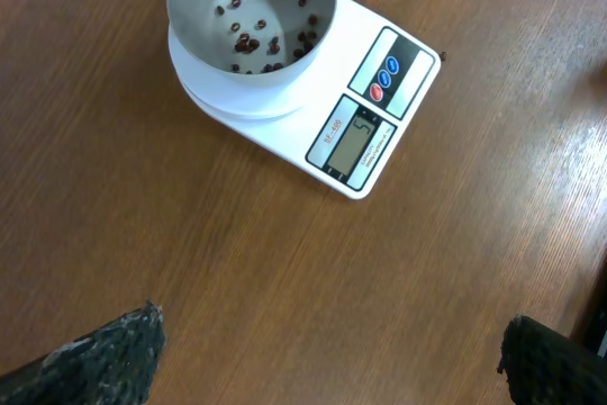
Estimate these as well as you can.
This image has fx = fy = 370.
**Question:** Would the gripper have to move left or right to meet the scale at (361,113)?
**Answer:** Should be right.

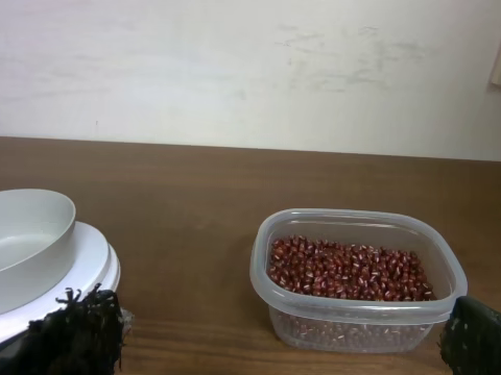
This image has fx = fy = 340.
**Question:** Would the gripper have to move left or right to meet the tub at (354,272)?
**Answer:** Should be right.

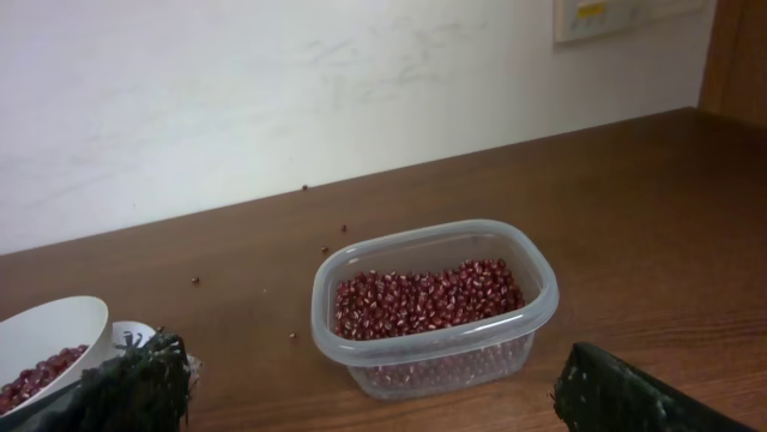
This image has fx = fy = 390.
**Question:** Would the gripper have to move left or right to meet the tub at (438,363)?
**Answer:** Should be right.

